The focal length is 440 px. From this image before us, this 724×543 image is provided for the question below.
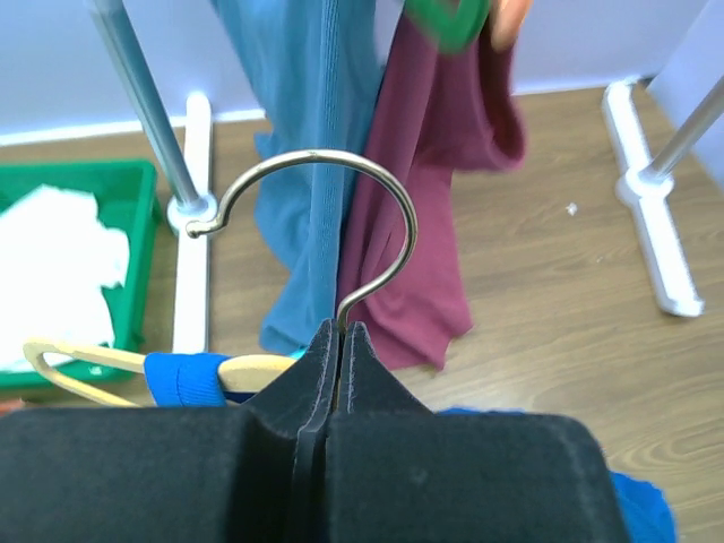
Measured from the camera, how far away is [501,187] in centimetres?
57.7

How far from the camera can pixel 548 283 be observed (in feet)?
1.673

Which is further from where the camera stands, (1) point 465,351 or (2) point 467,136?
(1) point 465,351

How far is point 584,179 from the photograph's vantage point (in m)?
0.591

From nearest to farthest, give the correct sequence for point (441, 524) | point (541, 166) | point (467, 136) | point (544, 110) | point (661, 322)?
point (441, 524), point (467, 136), point (661, 322), point (541, 166), point (544, 110)

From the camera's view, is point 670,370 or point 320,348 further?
point 670,370

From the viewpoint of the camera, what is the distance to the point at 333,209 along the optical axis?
0.296 m

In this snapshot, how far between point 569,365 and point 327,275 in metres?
0.285

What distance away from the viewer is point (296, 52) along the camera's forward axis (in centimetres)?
28.5

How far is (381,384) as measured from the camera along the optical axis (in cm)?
9.2

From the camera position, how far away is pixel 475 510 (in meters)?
0.029

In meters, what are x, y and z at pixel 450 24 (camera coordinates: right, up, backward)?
(0.031, 0.091, -0.158)

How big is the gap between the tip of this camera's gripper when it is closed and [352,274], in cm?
24.0

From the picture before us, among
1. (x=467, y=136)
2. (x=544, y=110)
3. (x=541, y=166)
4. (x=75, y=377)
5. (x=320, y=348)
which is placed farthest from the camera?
(x=544, y=110)

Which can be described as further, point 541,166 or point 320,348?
point 541,166

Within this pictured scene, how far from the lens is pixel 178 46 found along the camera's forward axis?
52.8cm

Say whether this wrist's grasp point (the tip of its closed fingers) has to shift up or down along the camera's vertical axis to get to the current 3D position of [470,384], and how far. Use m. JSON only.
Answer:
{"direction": "down", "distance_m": 0.090}

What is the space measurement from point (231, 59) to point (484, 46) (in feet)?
1.363

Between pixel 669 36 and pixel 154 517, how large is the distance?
864mm

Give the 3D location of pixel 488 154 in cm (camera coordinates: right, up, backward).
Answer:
(8.0, 7.9, -28.6)

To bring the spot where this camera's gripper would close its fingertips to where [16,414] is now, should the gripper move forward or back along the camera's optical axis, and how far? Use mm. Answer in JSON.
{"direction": "back", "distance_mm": 115}

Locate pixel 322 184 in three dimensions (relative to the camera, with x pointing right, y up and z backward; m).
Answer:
(-0.027, 0.058, -0.280)

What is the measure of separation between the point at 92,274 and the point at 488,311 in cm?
42.8

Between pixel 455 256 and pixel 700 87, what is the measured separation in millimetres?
492

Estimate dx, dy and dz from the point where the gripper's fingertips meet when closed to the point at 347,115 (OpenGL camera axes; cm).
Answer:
(-0.3, 10.9, -9.9)

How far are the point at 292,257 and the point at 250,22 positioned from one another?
0.245m

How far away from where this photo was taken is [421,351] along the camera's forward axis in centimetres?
43.1
